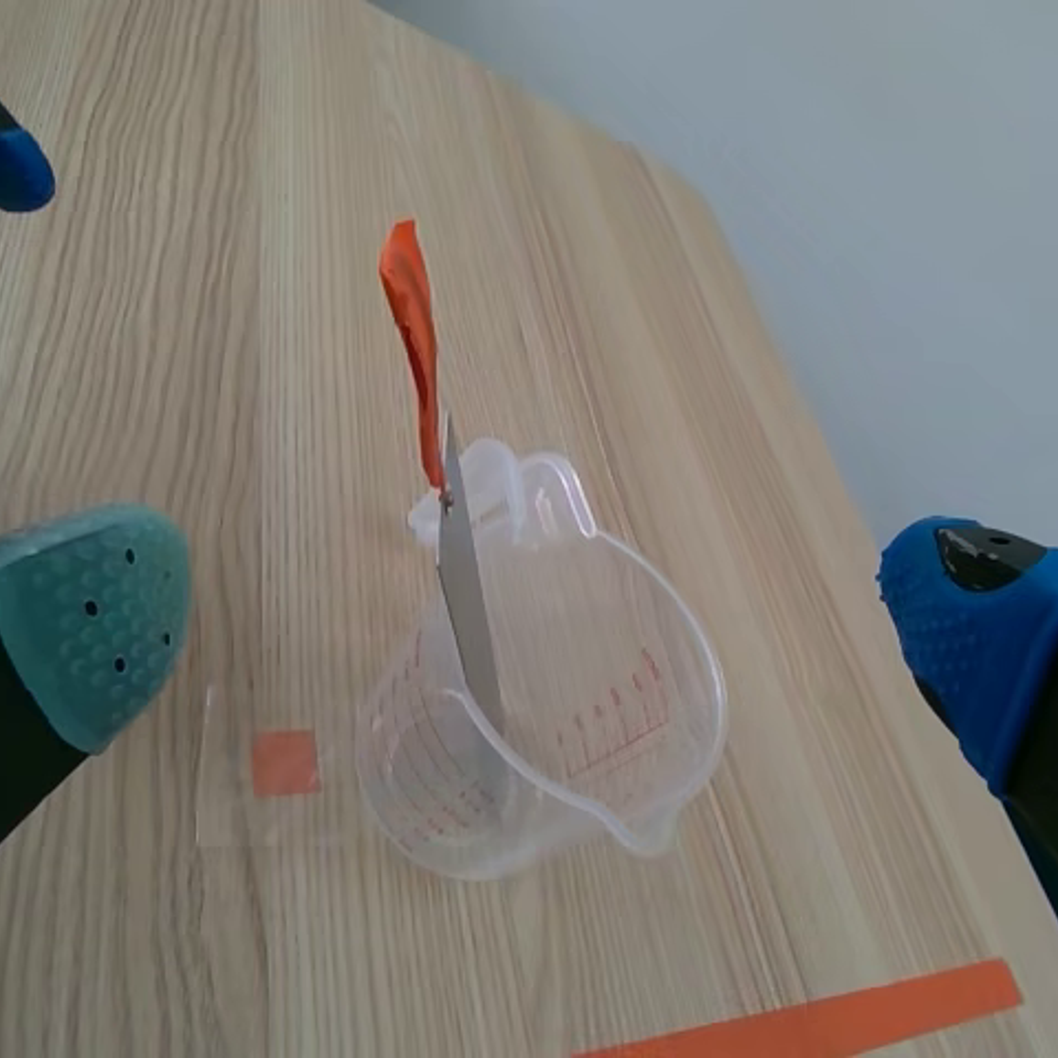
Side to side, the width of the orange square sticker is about 19 millimeters.
